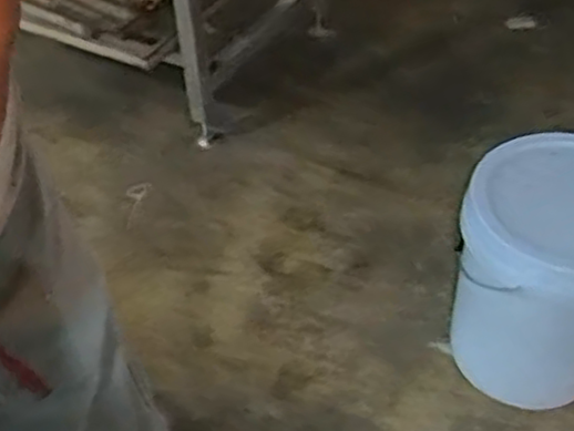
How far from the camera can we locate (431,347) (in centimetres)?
128.2

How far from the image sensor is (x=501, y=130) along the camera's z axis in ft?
5.737

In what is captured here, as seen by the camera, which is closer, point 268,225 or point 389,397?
point 389,397

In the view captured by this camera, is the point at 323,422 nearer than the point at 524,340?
No

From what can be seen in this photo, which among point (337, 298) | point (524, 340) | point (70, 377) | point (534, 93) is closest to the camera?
point (70, 377)

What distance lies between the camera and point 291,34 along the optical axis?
1771 millimetres

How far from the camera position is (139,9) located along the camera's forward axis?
1563 millimetres

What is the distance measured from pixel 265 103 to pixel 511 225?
32.16 inches

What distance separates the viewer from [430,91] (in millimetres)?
1807

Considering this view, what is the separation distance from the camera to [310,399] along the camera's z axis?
1.225 meters

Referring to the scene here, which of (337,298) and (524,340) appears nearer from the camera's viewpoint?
(524,340)

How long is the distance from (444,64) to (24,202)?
146.4cm

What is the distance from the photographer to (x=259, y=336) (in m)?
1.319

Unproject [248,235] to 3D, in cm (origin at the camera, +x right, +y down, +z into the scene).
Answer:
(-7.3, 3.9, 147.3)

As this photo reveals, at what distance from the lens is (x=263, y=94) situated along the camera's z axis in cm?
172.4

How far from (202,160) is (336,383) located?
0.593 meters

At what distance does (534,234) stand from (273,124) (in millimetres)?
799

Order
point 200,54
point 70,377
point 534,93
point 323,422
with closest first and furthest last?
point 70,377 → point 323,422 → point 200,54 → point 534,93

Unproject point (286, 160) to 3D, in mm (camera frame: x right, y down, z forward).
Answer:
(-1, -111, 1582)

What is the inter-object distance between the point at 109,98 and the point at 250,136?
0.320 metres

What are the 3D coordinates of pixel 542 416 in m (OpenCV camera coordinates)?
(0.385, 0.302, 1.153)

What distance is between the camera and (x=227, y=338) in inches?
51.98

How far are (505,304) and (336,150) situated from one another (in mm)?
647
